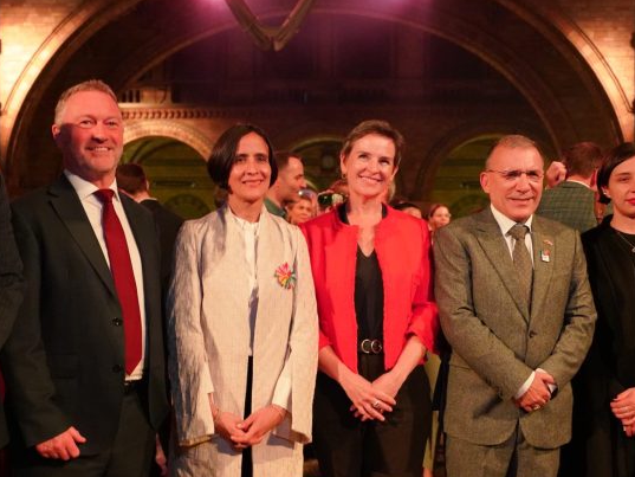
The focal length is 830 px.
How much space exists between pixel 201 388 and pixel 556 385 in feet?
3.69

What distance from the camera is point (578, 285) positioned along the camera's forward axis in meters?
2.74

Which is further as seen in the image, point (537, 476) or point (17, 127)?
point (17, 127)

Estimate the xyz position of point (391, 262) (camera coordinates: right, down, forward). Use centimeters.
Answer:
(25, 8, 276)

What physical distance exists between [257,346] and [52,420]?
0.64m

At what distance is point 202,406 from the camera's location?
2.46 metres

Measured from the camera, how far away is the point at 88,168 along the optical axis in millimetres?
2513

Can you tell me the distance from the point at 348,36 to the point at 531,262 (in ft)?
55.9

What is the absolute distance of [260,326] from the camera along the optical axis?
2.58m

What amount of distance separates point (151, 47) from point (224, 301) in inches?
597

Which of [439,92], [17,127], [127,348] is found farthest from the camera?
[439,92]

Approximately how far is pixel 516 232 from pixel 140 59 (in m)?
15.2

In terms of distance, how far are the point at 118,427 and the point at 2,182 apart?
0.77 meters

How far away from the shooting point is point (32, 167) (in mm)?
16047

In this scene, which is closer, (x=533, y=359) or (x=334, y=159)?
(x=533, y=359)

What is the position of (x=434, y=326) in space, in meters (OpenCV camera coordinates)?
(0.40, 0.30, 2.78)

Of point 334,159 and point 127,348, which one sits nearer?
point 127,348

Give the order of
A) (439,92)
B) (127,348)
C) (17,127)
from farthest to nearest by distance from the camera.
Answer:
(439,92) > (17,127) > (127,348)

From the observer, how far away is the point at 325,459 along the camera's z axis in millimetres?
2692

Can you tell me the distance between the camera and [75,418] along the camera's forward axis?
2319 mm

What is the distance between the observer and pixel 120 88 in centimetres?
1722

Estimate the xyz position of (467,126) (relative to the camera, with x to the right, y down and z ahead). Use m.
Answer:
(3.38, -2.53, 18.55)

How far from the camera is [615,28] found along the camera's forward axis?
12923 mm
